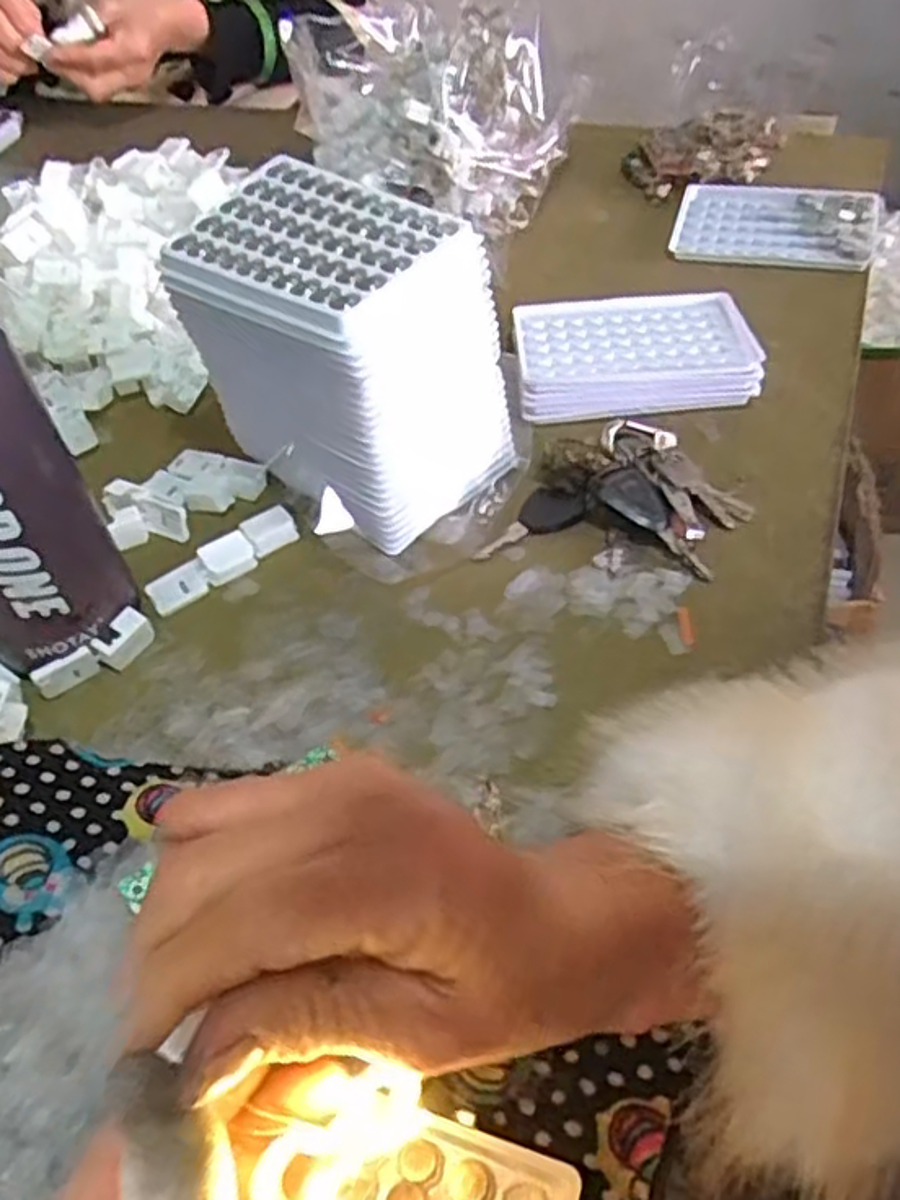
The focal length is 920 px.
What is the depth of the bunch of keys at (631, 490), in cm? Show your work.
Edges: (476, 558), (753, 513)
True size ≈ 13.8 cm
Size in pixels = sqrt((753 - 476)^2 + (558 - 513)^2) = 281 px
Distance from the camera = focal length * true size / size in pixels = 920 * 13.8 / 281 = 45.2 cm
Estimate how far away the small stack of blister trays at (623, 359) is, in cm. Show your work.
Edges: (517, 366), (762, 347)
True size ≈ 14.2 cm
Size in pixels = sqrt((762 - 517)^2 + (366 - 347)^2) = 246 px
Distance from the camera = focal length * true size / size in pixels = 920 * 14.2 / 246 = 53.1 cm
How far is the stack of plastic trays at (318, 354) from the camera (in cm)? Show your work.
Edges: (242, 181), (478, 497)
True size ≈ 19.5 cm
Size in pixels = sqrt((478 - 242)^2 + (497 - 181)^2) = 394 px
Distance from the camera = focal length * true size / size in pixels = 920 * 19.5 / 394 = 45.5 cm
